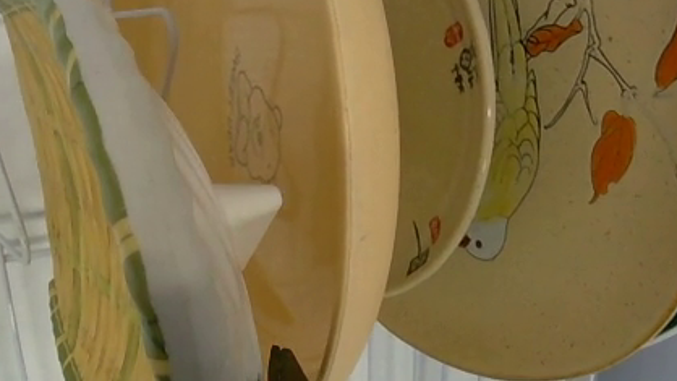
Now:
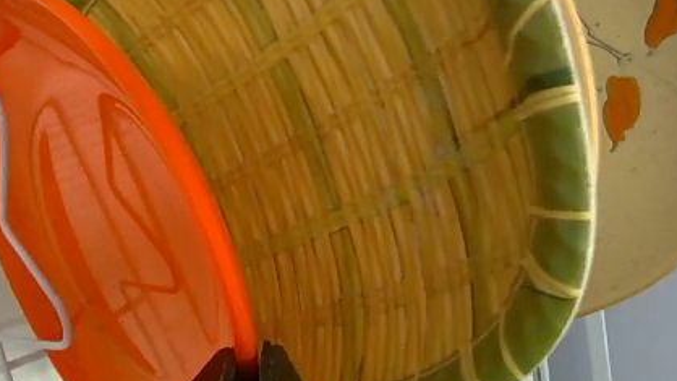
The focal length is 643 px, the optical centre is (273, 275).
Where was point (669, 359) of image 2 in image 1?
out of view
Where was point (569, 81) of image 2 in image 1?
moved
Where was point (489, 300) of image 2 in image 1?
moved
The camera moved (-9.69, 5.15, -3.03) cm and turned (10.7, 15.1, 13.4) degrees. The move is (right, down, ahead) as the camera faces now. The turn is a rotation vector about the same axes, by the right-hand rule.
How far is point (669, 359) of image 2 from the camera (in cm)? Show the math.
Match in image 1: out of view, so can't triangulate
Depth ≈ 48.7 cm
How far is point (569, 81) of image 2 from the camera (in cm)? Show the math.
Match in image 1: it moved, so can't triangulate
Depth ≈ 12.0 cm
